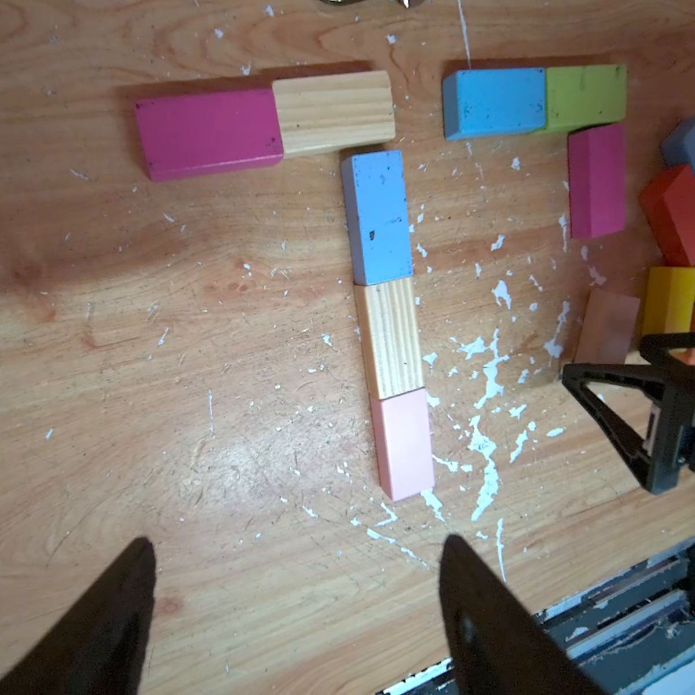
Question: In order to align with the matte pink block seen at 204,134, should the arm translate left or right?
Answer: left

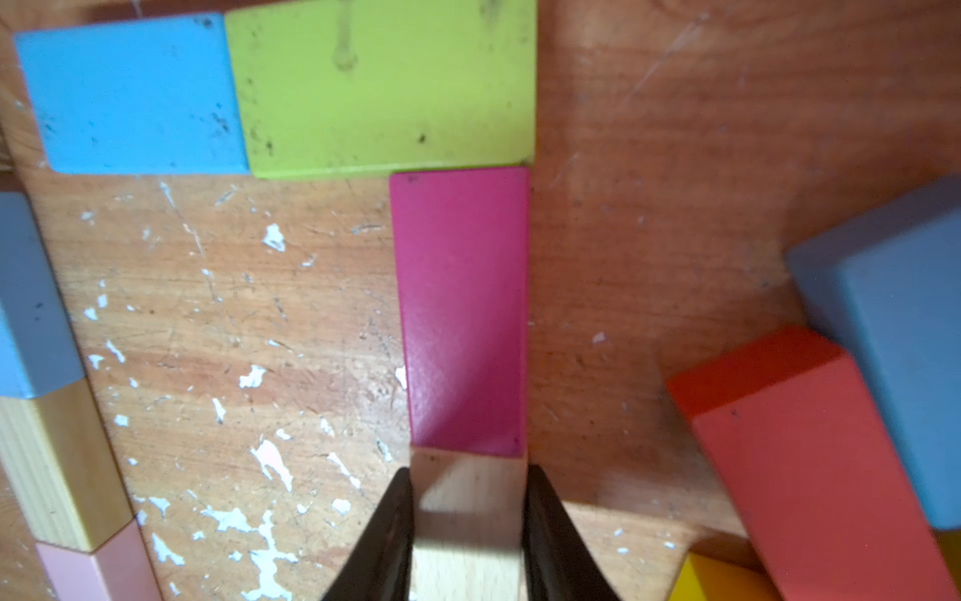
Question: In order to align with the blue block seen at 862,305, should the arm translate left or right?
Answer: right

